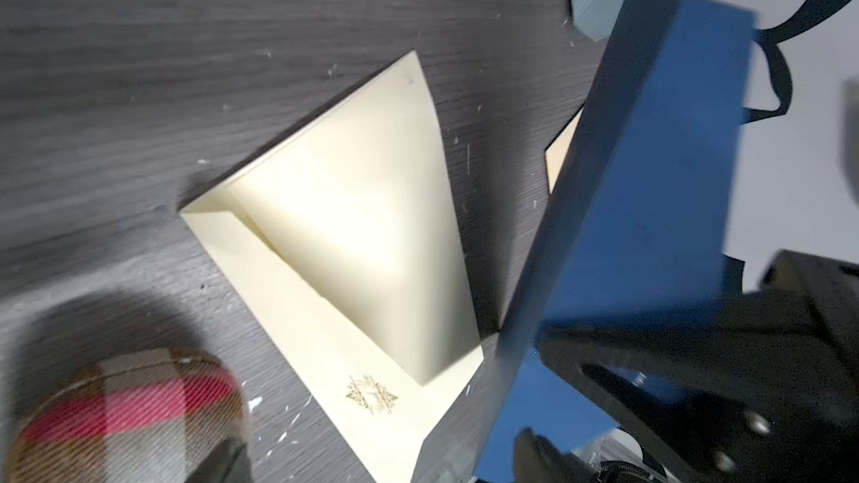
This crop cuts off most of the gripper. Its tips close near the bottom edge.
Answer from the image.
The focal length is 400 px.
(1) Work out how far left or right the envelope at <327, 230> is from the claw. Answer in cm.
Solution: Left: 1.9 cm.
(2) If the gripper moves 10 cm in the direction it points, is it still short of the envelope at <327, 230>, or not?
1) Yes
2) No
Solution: 2
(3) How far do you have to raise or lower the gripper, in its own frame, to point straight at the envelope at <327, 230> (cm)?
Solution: Up: 1.7 cm.
